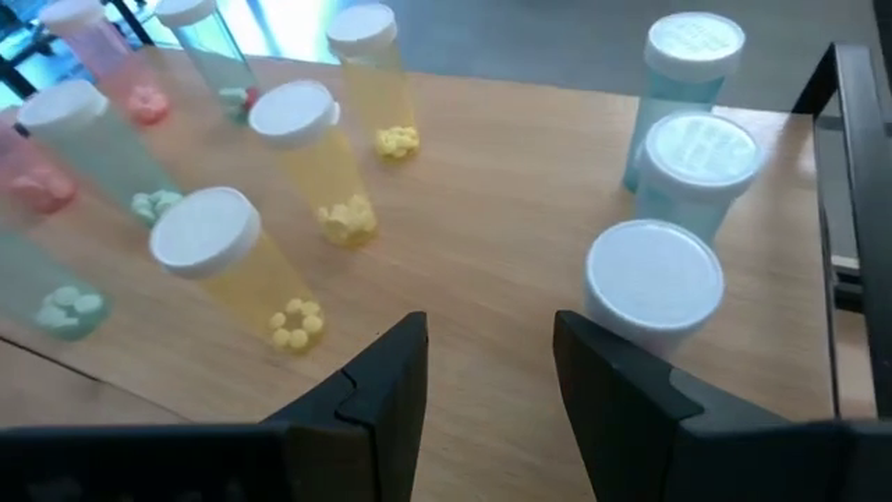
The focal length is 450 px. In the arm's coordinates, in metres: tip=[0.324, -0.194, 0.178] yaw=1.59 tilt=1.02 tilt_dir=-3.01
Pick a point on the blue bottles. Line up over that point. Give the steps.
Blue bottles: at (655, 285)
Going straight down, the gripper lands at: (511, 389)
Offset right in the picture ≈ 0.032 m
Offset up in the picture ≈ -0.005 m, after correcting for the viewing angle (in raw pixels, the point is above the landing spot)
Picture right, in the arm's axes = (cos(yaw), sin(yaw)) = (cos(1.59), sin(1.59)) = (-0.019, 1.000)
Picture up, in the arm's axes = (-sin(yaw), cos(yaw)) = (-1.000, -0.019)
Move = offset right × picture right + offset up × picture up = 0.032 × (-0.019, 1.000) + (-0.005) × (-1.000, -0.019) = (0.004, 0.032) m
Target = tip + move = (0.324, -0.194) + (0.004, 0.032) = (0.328, -0.162) m
Distance to move = √(0.004² + 0.032²) = 0.032 m
Lined up already (within 0.02 m)? 0.032 ≥ 0.02, so no
